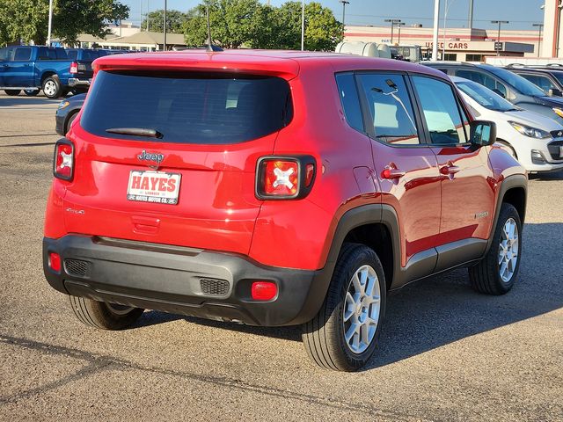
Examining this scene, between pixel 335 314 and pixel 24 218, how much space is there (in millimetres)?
5758

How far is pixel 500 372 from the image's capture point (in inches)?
207

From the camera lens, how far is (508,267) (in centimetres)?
727

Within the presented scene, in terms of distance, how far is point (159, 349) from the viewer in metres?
5.48

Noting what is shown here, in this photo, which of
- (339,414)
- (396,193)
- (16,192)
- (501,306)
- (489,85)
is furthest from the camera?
(489,85)

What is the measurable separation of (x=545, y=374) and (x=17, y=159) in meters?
11.3

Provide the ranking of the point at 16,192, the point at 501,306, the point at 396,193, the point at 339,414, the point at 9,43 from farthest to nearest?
the point at 9,43
the point at 16,192
the point at 501,306
the point at 396,193
the point at 339,414

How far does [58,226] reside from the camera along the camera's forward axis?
512cm

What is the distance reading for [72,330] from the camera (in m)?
5.82

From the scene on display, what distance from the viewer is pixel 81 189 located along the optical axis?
504 cm

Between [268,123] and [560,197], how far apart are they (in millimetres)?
9317

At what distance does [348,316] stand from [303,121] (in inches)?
43.8

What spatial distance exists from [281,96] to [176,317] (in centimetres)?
203

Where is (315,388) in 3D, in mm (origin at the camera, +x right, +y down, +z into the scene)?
(176, 919, 4879)

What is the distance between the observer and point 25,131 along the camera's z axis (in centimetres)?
1998

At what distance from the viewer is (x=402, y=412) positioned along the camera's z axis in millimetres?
4555

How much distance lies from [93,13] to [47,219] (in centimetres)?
5998

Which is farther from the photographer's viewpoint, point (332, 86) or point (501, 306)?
point (501, 306)

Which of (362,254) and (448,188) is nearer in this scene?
(362,254)

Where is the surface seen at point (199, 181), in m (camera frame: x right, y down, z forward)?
(-0.41, -0.15, 4.71)

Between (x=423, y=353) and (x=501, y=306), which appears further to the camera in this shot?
(x=501, y=306)

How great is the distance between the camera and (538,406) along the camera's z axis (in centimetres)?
472

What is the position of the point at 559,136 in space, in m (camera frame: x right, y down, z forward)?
(4.32, -1.16, 14.65)
